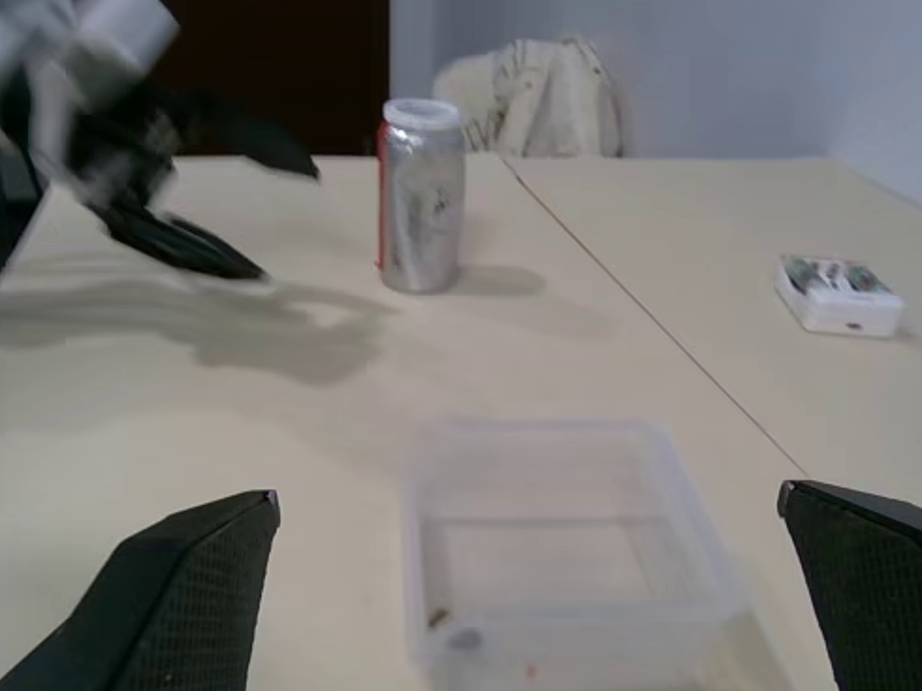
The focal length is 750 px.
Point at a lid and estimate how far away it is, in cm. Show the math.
Pixel: (422, 115)
Endpoints: (384, 114), (460, 114)
Apparent size = 460 − 384 = 76 px
Physical size ≈ 4.5 cm
Depth = focal length × physical size / apparent size = 750 × 4.5 / 76 = 44.4 cm
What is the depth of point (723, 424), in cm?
39.6
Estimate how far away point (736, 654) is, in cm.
27.2
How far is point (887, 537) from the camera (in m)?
0.079
